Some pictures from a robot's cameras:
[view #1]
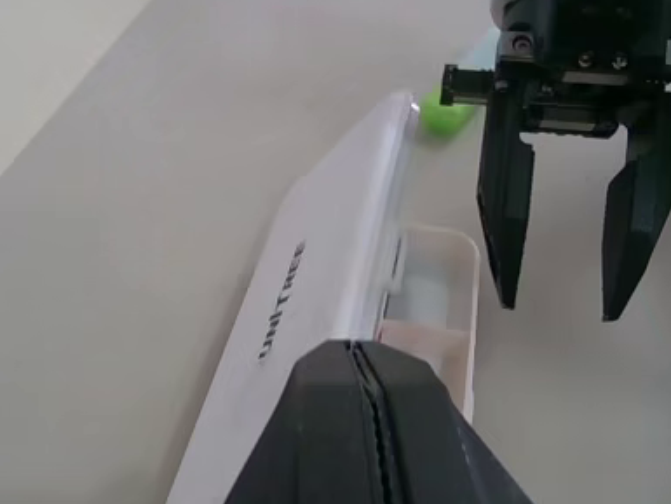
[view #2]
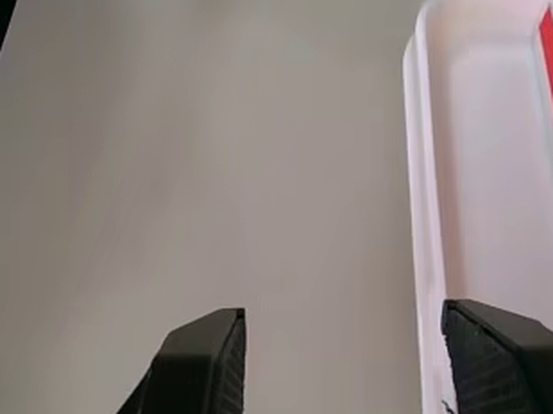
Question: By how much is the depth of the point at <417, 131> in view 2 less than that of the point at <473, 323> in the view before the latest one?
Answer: 93 mm

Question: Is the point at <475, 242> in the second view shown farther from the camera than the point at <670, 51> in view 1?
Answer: no

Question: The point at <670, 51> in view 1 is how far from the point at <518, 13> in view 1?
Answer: ~52 mm

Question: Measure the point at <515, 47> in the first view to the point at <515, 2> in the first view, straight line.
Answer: ~27 mm

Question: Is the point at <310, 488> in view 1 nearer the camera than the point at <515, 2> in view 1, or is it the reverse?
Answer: the point at <310, 488> in view 1

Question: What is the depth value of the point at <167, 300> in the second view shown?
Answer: ~194 mm

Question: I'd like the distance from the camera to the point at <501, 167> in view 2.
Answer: ~204 mm

